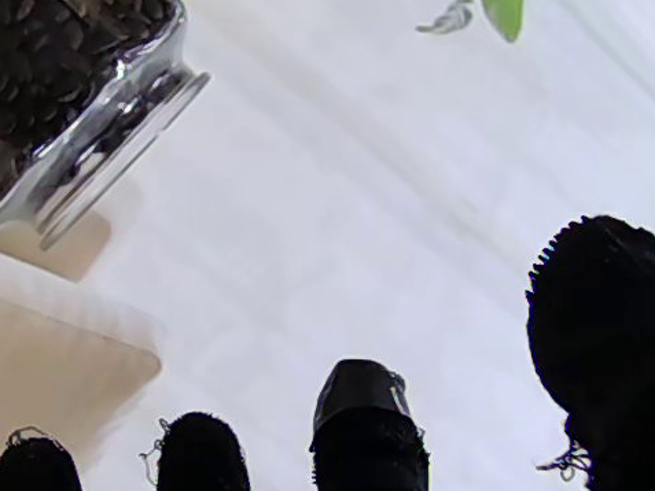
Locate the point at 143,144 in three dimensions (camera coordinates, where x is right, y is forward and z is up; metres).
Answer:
(-0.064, 0.255, 0.035)

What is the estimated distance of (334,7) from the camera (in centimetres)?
86.1

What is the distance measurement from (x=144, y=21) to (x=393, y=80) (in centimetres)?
63.5

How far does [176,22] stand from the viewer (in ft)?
0.870

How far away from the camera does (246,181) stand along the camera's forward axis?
0.706 metres

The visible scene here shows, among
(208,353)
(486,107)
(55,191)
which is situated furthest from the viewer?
(486,107)

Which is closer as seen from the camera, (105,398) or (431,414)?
(105,398)

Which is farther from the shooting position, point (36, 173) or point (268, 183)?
point (268, 183)

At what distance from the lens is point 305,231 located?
0.722 m

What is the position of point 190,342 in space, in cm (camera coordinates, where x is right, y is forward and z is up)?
(-11.6, 61.9, -8.1)

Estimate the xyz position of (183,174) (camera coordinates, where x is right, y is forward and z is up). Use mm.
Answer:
(-133, 674, 64)

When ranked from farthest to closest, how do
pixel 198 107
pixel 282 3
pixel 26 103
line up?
pixel 282 3 → pixel 198 107 → pixel 26 103

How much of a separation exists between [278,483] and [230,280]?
6.94 inches

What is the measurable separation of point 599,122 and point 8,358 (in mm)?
808

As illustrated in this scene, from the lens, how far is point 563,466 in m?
0.792

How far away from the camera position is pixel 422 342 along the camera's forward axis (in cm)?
74.6

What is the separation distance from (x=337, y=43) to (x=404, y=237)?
0.761 feet

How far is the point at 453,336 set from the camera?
30.32 inches

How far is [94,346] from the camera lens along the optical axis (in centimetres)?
57.6

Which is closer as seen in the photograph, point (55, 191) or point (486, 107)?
point (55, 191)

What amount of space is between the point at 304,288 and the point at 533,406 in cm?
27.4

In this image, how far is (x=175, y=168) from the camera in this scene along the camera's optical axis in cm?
67.1

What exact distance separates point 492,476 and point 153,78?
23.28 inches
